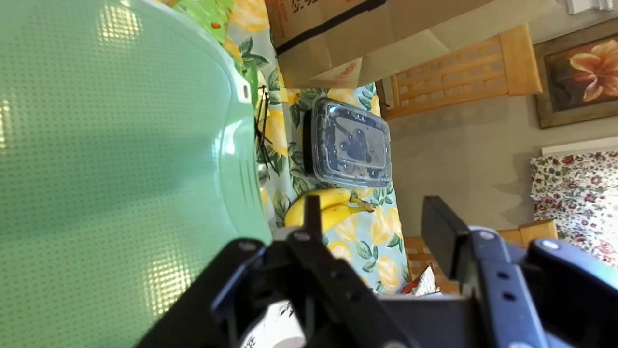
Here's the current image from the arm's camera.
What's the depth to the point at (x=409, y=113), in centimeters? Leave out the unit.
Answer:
132.1
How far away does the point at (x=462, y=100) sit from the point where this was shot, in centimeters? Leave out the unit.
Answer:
120.5
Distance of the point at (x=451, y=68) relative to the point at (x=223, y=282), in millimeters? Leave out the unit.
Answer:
1288
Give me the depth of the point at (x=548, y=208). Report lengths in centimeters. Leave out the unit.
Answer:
125.7
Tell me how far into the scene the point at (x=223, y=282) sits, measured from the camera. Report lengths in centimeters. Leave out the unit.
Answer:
9.9
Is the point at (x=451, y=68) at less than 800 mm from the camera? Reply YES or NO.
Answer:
NO
